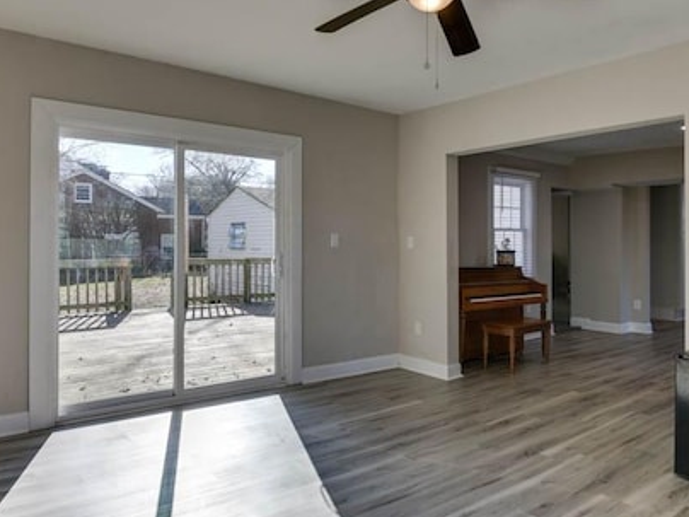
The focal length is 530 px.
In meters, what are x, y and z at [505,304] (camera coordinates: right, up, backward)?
(1.68, -0.48, -5.73)

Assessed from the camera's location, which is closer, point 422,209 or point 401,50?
point 401,50

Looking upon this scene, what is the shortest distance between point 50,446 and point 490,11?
361 centimetres

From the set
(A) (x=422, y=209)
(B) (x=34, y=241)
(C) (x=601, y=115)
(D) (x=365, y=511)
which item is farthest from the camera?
(A) (x=422, y=209)

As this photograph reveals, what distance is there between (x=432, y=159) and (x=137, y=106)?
2.73m

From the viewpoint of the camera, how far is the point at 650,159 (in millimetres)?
7049

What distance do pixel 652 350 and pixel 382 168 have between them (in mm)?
3902

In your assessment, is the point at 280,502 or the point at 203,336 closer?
the point at 280,502

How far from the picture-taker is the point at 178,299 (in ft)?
13.2

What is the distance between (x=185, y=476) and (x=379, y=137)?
361cm

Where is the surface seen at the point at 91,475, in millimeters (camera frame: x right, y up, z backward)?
(-1347, -1146, -2765)

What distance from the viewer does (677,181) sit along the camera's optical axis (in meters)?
7.10

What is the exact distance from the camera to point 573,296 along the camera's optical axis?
8078mm

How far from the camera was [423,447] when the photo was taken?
130 inches

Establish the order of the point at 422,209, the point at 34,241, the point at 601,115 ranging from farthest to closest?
the point at 422,209 → the point at 601,115 → the point at 34,241

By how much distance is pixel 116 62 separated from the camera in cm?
360

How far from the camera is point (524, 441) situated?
137 inches

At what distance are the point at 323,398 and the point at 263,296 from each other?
3.24ft

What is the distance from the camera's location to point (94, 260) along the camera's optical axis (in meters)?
3.65

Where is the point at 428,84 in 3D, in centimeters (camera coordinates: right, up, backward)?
(68, 143, -435)

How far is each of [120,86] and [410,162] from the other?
2834mm

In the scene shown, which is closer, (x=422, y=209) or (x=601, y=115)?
(x=601, y=115)

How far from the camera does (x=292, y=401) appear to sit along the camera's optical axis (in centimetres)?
415
